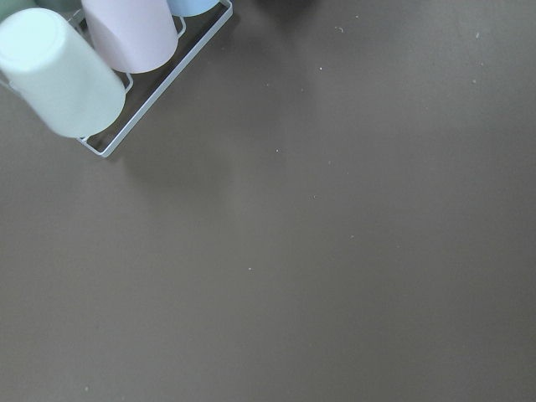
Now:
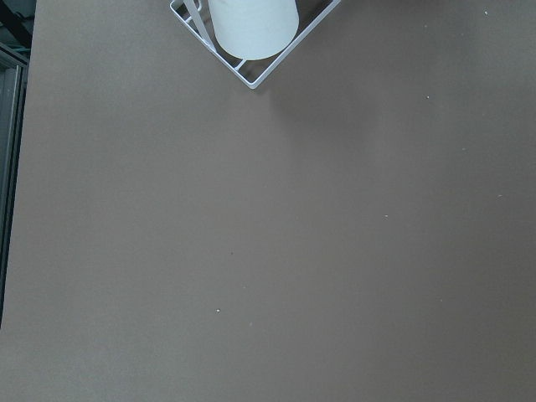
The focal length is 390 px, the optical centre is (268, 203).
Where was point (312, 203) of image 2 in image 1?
[175, 264]
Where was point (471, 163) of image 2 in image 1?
[323, 209]
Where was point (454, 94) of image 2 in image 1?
[300, 145]
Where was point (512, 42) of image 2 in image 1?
[348, 93]
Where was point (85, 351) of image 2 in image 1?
out of view
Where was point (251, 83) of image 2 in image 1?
[101, 152]
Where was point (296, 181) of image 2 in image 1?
[157, 244]
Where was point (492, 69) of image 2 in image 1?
[332, 119]
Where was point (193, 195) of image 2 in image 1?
[52, 271]
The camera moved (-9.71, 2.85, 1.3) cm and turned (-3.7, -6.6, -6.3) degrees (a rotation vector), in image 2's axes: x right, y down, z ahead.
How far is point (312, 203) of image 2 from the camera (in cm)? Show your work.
Match in image 1: (175, 264)
Lens distortion: small
With the camera's turn undone = (175, 264) rotated by (3.7, 6.6, 6.3) degrees = (217, 230)
Shift in x = 217 − 312 = -95 px
Pixels from centre = 217 − 268 = -51 px
Depth = (focal length × move right − pixels from centre × move ahead) / shift = (390 × (-9.71) − (-51) × 1.3) / (-95) = (-3786.9 − (-66.3)) / (-95) = -3720.6 / (-95) = 39.2 cm
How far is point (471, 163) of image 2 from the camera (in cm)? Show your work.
Match in image 1: (323, 209)
Lens distortion: small
With the camera's turn undone = (323, 209) rotated by (3.7, 6.6, 6.3) degrees = (370, 192)
Shift in x = 370 − 471 = -101 px
Pixels from centre = 370 − 268 = 102 px
Depth = (focal length × move right − pixels from centre × move ahead) / shift = (390 × (-9.71) − 102 × 1.3) / (-101) = (-3786.9 − 132.6) / (-101) = -3919.5 / (-101) = 38.8 cm
